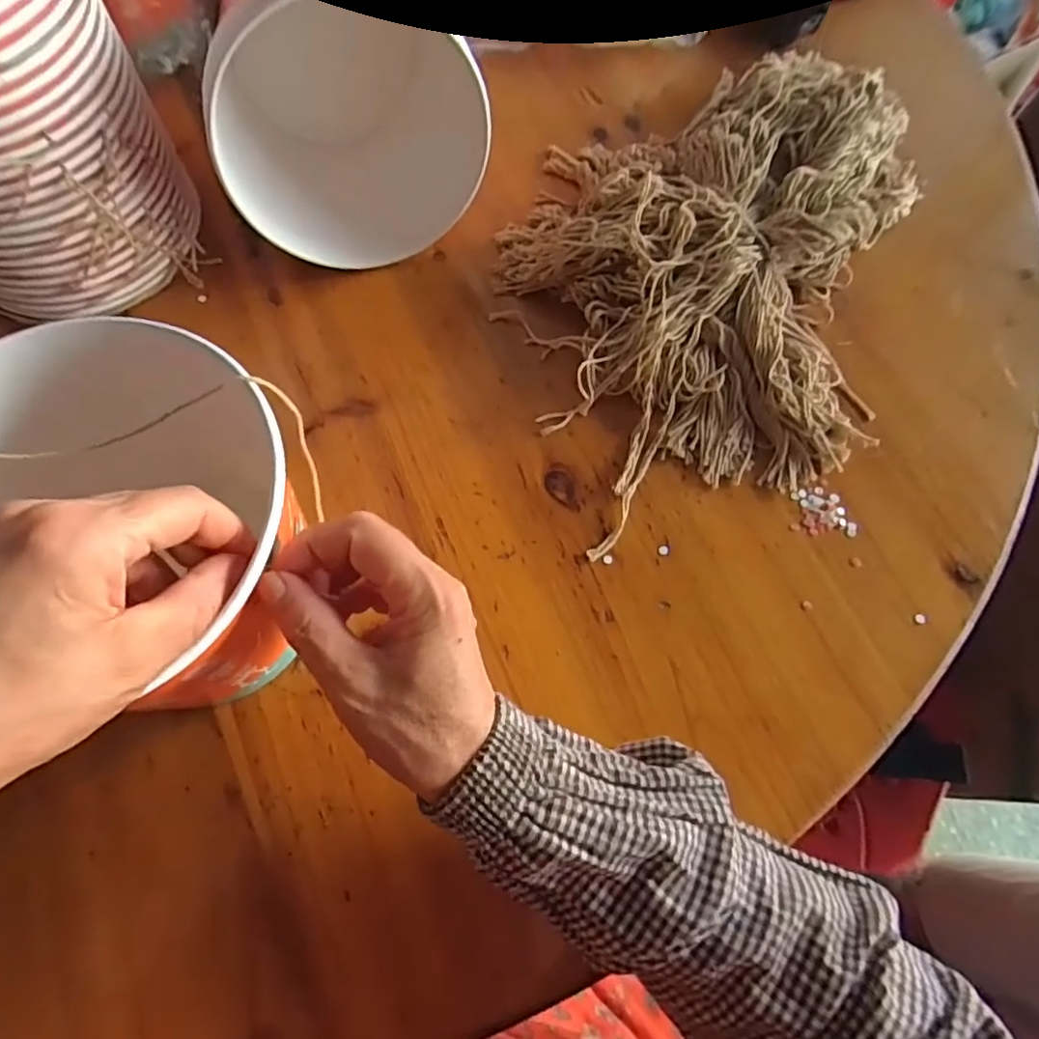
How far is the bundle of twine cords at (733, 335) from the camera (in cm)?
42.3
